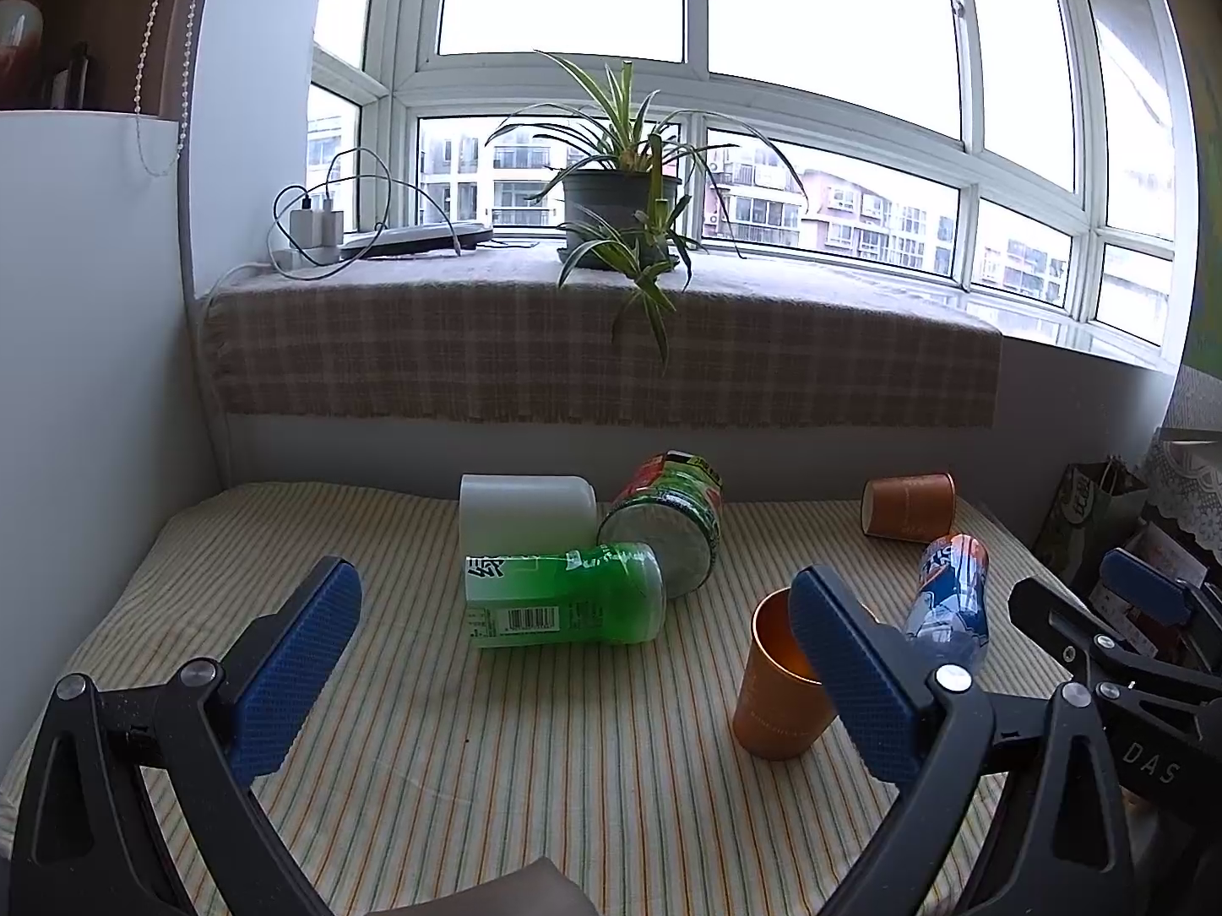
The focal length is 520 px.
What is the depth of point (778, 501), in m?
0.529
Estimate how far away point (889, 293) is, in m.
0.580
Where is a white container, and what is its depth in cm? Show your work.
Location: (527, 509)
Edges: (458, 515), (597, 515)
Apparent size = 597 - 458 = 139 px
Real size ~ 9.4 cm
Depth = focal length * real size / apparent size = 520 * 9.4 / 139 = 35.2 cm
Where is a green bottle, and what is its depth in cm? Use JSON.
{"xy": [565, 598], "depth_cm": 28.4}
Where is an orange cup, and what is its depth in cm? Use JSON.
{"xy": [776, 695], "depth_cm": 20.4}
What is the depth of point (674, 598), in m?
0.357
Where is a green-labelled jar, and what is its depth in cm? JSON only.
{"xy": [666, 517], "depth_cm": 32.5}
